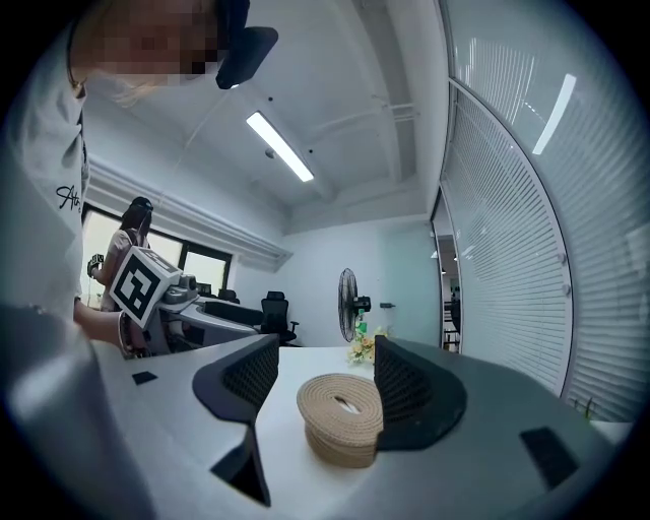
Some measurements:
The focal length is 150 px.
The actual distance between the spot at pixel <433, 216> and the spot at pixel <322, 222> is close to 2.1 m.
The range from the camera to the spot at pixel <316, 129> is 1.9 m.
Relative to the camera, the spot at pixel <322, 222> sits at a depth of 3.2 m.
